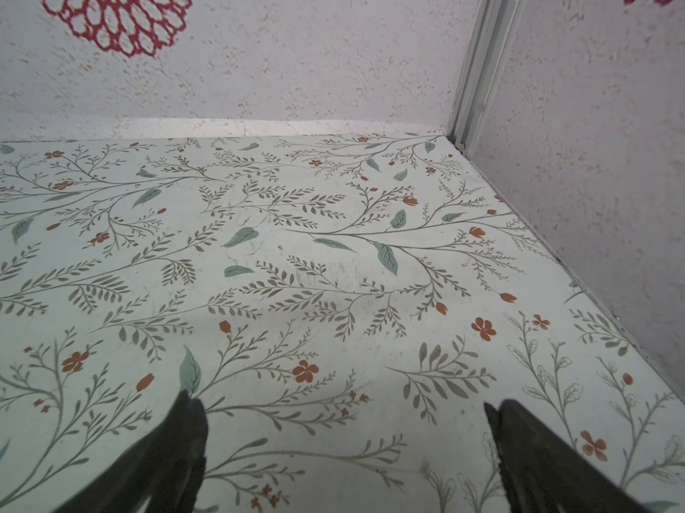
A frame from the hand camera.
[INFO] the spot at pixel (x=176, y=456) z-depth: 0.084 metres
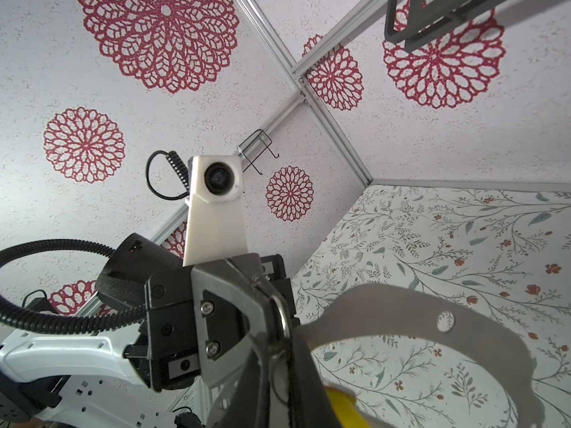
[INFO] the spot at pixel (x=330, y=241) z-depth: 0.780 metres
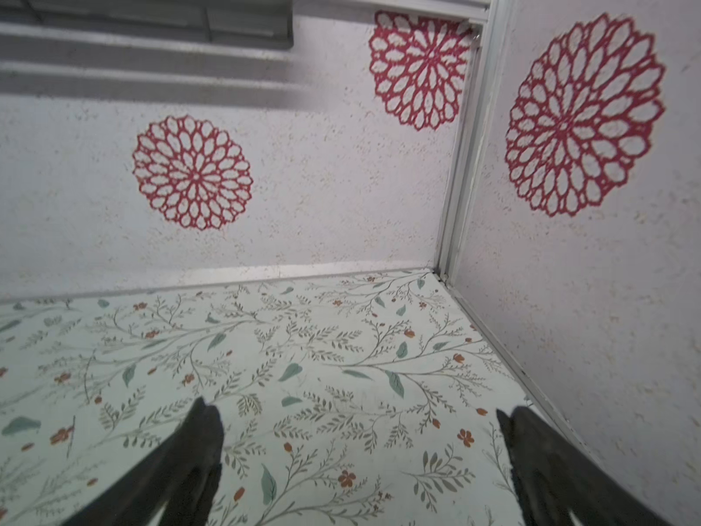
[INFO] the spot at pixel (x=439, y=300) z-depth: 0.497 metres
